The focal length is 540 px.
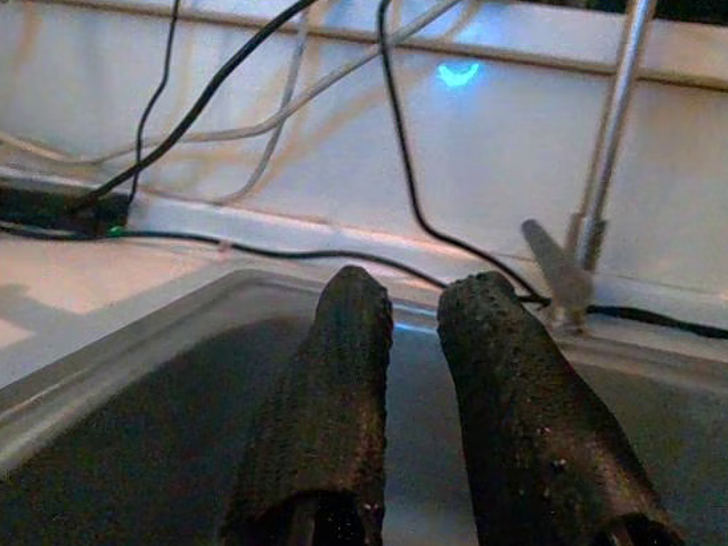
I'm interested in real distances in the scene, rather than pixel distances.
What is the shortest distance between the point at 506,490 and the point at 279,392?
0.100 ft

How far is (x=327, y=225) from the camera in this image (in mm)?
484

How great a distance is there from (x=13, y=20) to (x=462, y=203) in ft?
1.474

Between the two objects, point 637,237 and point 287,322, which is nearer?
point 287,322

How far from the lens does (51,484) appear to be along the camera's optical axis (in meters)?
0.216

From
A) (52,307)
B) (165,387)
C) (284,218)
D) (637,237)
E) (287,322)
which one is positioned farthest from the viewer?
(284,218)

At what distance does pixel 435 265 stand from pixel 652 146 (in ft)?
0.647

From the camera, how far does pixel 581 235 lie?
0.385 metres

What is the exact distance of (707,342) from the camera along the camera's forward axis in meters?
0.416

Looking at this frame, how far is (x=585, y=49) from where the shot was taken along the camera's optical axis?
381 millimetres

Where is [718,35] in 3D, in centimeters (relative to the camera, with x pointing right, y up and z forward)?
(24.9, 16.7, 35.9)

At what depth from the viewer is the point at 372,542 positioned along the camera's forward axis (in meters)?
0.062

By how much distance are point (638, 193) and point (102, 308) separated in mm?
403

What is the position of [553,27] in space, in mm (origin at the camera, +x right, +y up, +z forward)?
(140, 182, 382)

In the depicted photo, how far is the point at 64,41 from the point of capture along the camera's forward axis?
1.611 feet

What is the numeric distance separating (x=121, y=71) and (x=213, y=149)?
4.32 inches

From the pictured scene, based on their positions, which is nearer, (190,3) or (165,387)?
(165,387)

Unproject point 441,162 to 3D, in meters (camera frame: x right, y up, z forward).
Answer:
(0.064, 0.092, 0.441)

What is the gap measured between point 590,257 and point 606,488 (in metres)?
0.360

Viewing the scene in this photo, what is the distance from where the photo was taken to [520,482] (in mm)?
62

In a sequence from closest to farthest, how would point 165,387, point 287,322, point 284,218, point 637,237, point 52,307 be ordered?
point 165,387, point 52,307, point 287,322, point 637,237, point 284,218

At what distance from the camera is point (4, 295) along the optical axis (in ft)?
1.091

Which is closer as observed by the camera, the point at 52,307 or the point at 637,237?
the point at 52,307
